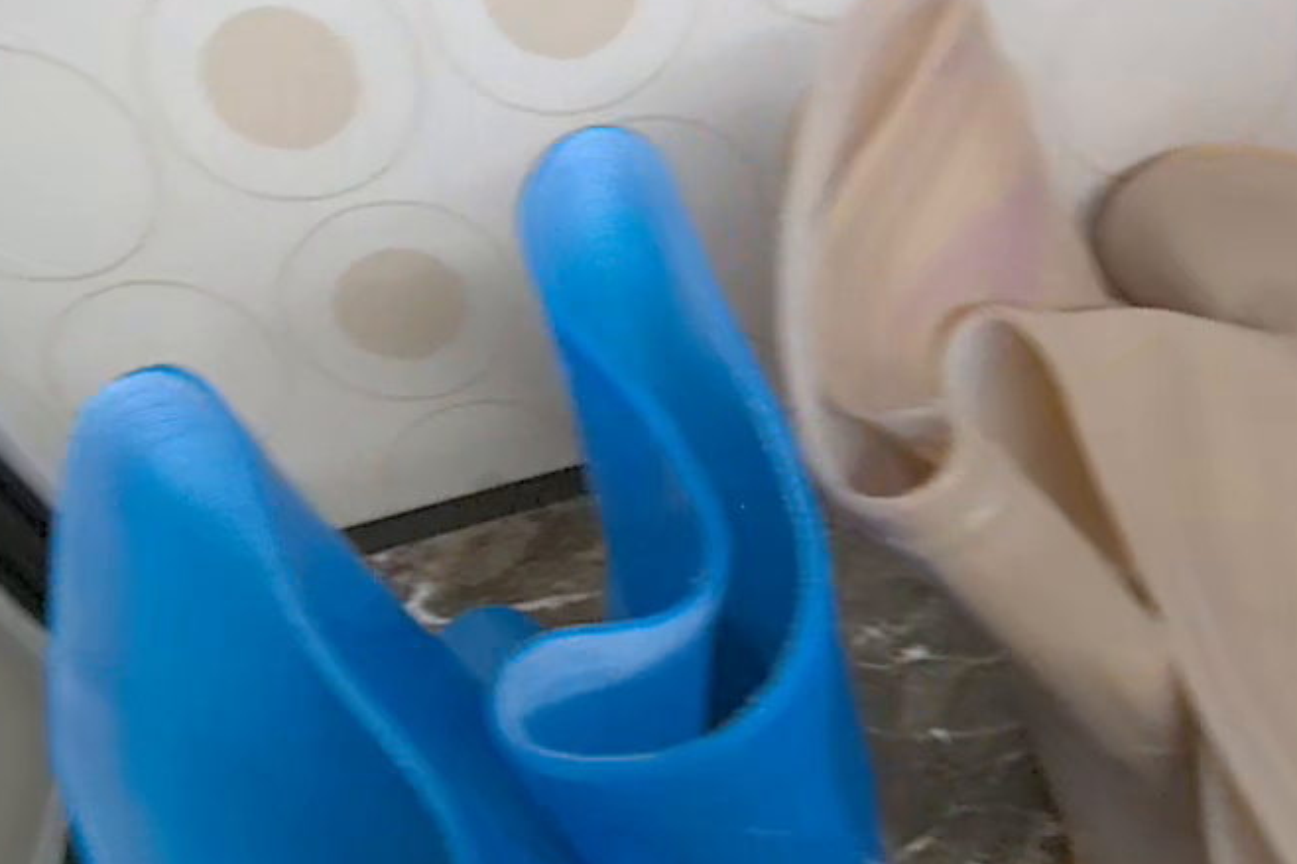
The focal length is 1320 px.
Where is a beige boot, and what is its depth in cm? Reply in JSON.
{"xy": [933, 227], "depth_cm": 31.6}
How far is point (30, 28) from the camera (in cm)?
47.6
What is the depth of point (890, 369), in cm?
30.0
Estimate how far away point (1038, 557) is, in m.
0.25
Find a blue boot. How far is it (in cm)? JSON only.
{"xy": [658, 768], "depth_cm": 19.6}
